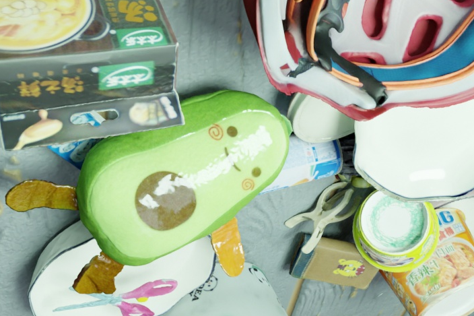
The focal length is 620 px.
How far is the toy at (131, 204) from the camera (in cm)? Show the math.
Edge pixels: (15, 210), (254, 94)
True size ≈ 22.9 cm
Size in pixels = sqrt((254 - 15)^2 + (210 - 94)^2) = 266 px
Distance from the camera = focal length * true size / size in pixels = 620 * 22.9 / 266 = 53.4 cm
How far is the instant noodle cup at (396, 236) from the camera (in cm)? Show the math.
Edge pixels: (352, 231), (438, 231)
True size ≈ 10.5 cm
Size in pixels = 438 - 352 = 86 px
Distance from the camera = focal length * true size / size in pixels = 620 * 10.5 / 86 = 75.7 cm
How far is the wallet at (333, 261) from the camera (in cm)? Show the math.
Edge pixels: (294, 255), (377, 270)
True size ≈ 11.5 cm
Size in pixels = sqrt((377 - 294)^2 + (270 - 255)^2) = 84 px
Distance from the camera = focal length * true size / size in pixels = 620 * 11.5 / 84 = 84.9 cm
